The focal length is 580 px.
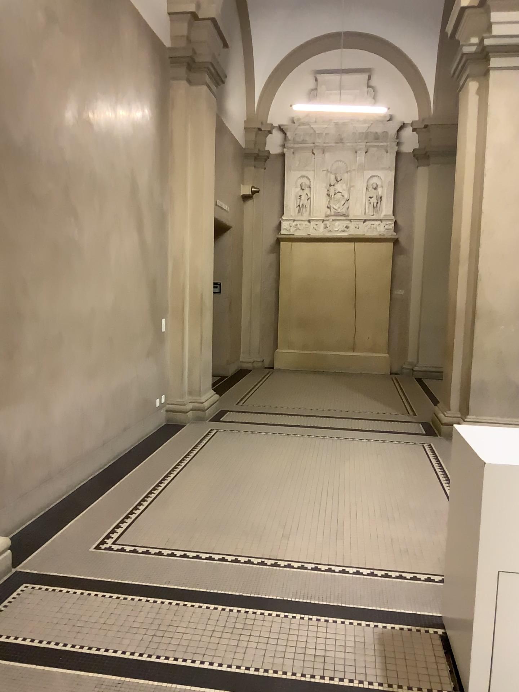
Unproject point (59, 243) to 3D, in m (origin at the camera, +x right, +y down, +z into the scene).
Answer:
(-1.43, -0.68, 4.13)

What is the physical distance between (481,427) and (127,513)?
254 centimetres

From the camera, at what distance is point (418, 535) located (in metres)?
3.77

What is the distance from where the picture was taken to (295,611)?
2.86m

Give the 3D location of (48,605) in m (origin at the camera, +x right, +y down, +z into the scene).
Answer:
(-1.05, 1.33, 2.87)

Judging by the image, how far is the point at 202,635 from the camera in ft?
8.70

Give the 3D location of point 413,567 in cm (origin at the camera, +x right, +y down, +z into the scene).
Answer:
(90, 132, 333)

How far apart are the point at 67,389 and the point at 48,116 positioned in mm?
1946

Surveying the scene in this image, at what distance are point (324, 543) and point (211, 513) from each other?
865mm

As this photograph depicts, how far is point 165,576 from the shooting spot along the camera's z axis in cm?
320

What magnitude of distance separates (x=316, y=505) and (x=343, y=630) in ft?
5.04

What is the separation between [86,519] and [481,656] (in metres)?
2.61

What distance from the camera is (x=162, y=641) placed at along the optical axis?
8.56 ft

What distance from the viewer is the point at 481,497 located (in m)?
2.15

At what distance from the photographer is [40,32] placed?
12.5 feet

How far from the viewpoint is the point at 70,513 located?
3.96 metres

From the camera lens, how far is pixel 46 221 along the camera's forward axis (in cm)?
393

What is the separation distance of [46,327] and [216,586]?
209 centimetres
